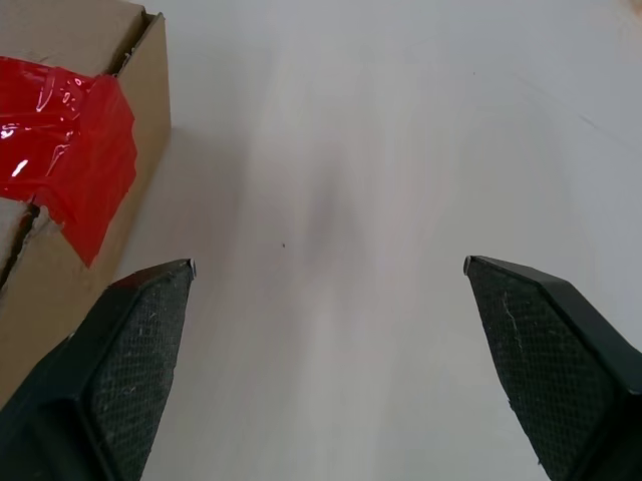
<question>I want to know how far pixel (x=279, y=326) is from pixel (x=366, y=210). Give it in cm.</question>
<answer>6.5</answer>
<question>Which of pixel (x=366, y=210) and pixel (x=524, y=315) is at the front, depth-wise?</question>
<answer>pixel (x=524, y=315)</answer>
<question>Given pixel (x=413, y=465) and pixel (x=533, y=431), return the one farther from the camera.</question>
<answer>pixel (x=413, y=465)</answer>
